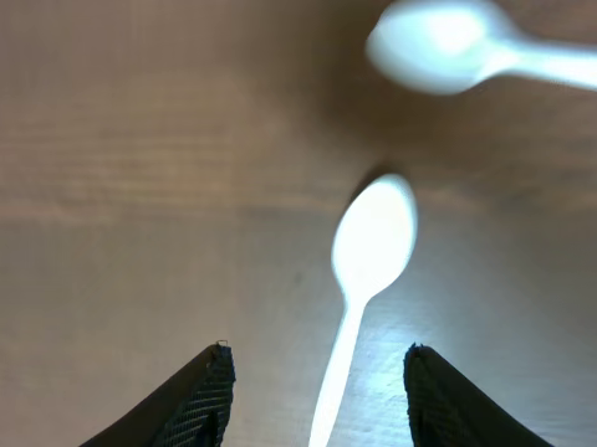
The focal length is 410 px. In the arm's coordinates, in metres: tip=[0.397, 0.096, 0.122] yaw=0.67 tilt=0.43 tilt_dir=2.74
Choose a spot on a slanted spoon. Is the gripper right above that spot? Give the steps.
Slanted spoon: at (367, 267)
Going straight down, the gripper lands at: (362, 267)
Offset right in the image ≈ 0.003 m
Offset up in the image ≈ 0.000 m
Image right, in the arm's axes = (cos(yaw), sin(yaw)) = (cos(0.67), sin(0.67)) = (0.784, 0.621)
Image up, in the arm's axes = (-sin(yaw), cos(yaw)) = (-0.621, 0.784)
Move = offset right × image right + offset up × image up = 0.003 × (0.784, 0.621) + 0.000 × (-0.621, 0.784) = (0.002, 0.002) m
Goal = tip + move = (0.397, 0.096) + (0.002, 0.002) = (0.399, 0.098) m
Distance to move = √(0.002² + 0.002²) = 0.003 m
Lined up (within 0.02 m)? 0.003 < 0.02, so yes
